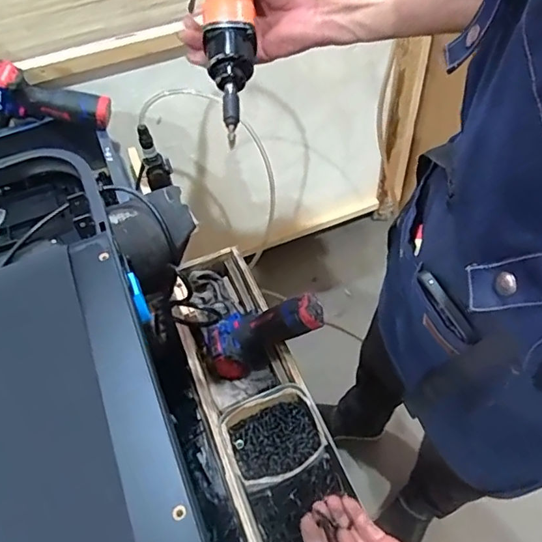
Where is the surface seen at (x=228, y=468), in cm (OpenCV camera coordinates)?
(-5.3, 24.5, 66.4)

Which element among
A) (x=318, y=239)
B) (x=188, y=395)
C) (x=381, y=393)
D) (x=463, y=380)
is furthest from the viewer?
(x=318, y=239)

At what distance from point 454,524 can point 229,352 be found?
64.5cm

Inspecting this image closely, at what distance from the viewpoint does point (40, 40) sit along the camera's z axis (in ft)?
4.78

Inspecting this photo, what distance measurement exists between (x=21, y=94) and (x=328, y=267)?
100.1cm

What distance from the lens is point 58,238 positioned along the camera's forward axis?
618 mm

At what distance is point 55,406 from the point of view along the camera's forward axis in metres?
0.66

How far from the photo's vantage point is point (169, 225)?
2.090 ft

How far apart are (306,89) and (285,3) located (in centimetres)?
73.2

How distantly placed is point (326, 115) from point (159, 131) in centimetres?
42.0

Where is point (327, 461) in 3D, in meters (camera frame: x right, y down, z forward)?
(0.075, 0.250, 0.700)

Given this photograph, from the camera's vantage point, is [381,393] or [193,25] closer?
[193,25]

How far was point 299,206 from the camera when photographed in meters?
1.43

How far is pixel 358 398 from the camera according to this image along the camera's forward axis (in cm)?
120.1

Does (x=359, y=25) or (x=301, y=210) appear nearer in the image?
(x=359, y=25)

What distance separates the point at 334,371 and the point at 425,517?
1.256 ft

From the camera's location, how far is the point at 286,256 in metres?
1.65

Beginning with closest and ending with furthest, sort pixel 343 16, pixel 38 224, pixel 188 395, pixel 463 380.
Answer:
pixel 343 16 → pixel 463 380 → pixel 38 224 → pixel 188 395

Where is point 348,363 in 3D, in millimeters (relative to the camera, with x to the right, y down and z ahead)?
(206, 240, 1376)

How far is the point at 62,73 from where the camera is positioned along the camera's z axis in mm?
903

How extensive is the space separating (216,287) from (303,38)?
537 mm

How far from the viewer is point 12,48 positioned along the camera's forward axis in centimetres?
145.8

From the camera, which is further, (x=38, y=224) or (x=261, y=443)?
(x=261, y=443)
